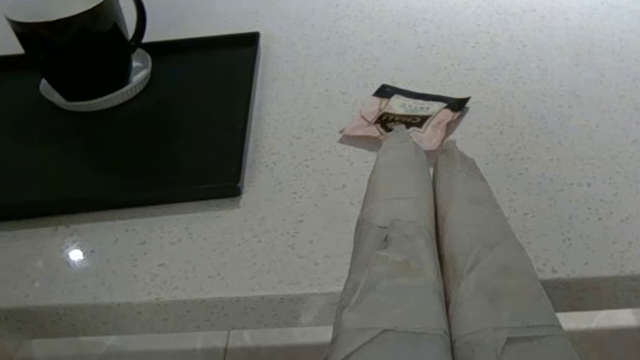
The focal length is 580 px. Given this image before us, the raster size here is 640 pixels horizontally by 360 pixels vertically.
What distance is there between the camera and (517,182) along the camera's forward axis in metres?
0.415

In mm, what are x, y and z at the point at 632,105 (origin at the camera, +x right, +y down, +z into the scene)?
(264, -63, 466)

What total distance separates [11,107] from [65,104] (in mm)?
62

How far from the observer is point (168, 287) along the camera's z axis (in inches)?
15.27

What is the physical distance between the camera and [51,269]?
41.8 centimetres

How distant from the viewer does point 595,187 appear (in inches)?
15.82

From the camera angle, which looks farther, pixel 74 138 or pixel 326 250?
pixel 74 138

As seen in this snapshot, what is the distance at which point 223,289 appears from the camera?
0.379 meters

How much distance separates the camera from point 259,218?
16.82 inches

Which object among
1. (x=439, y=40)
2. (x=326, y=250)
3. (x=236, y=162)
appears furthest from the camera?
(x=439, y=40)

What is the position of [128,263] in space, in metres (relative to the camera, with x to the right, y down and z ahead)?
(-0.130, 0.058, 0.411)

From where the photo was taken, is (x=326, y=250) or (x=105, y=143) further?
(x=105, y=143)

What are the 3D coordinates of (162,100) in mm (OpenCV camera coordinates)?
(-144, -73, 560)

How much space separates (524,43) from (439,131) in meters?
0.177

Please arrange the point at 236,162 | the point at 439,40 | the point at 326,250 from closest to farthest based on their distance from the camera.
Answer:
the point at 326,250 → the point at 236,162 → the point at 439,40

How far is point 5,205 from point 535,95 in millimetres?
436

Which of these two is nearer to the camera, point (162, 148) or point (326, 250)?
point (326, 250)

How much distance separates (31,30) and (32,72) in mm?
138

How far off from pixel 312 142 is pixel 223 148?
0.244ft

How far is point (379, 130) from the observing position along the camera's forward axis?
0.474 meters

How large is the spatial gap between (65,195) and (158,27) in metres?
0.276

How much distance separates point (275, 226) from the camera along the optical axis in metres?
0.418

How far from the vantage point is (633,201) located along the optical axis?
1.269 feet
